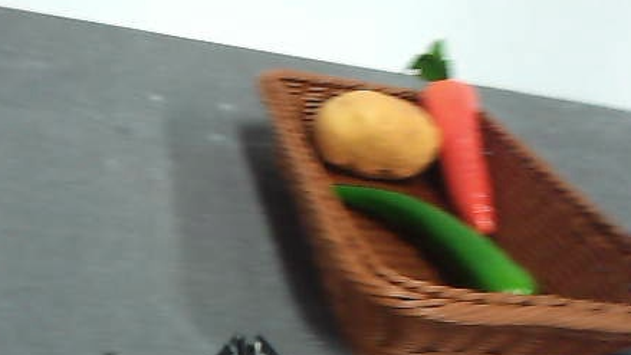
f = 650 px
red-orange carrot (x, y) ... <460, 145>
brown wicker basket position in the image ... <582, 314>
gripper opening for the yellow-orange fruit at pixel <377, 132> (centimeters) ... 6
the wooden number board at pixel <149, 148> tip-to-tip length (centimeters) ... wooden number board not visible
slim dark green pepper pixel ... <439, 242>
